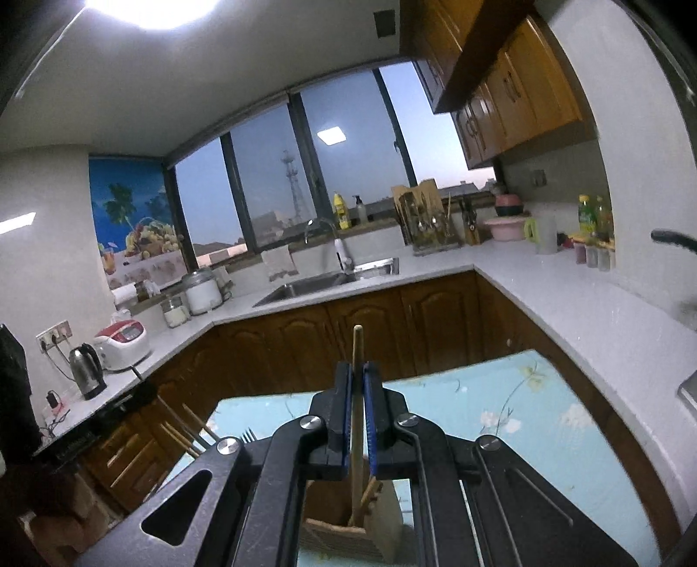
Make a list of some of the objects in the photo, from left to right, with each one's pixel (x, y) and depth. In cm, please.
glass jar: [176, 313]; 154.1 cm
white cooker: [202, 293]; 166.6 cm
stainless steel sink: [324, 281]; 158.3 cm
yellow bottle: [340, 208]; 165.5 cm
glass jar: [579, 247]; 67.7 cm

